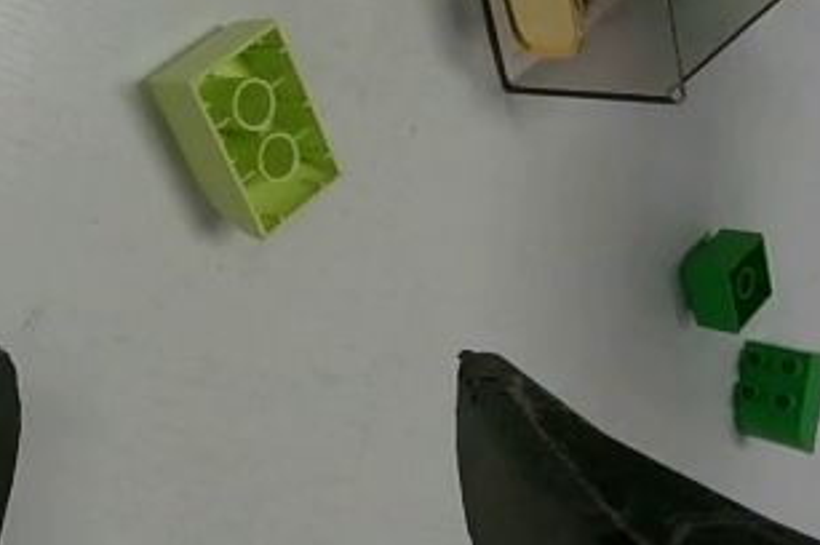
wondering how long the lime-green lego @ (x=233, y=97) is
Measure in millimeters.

52 millimeters

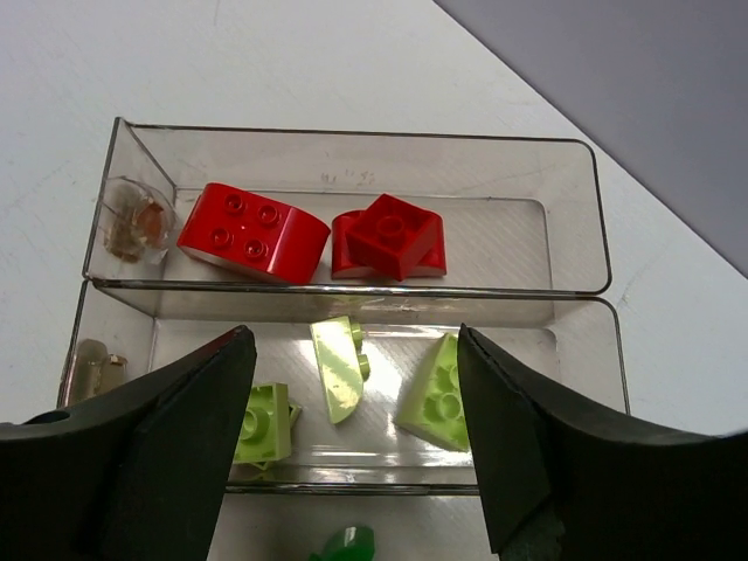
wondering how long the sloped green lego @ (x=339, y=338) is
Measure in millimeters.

43 millimeters

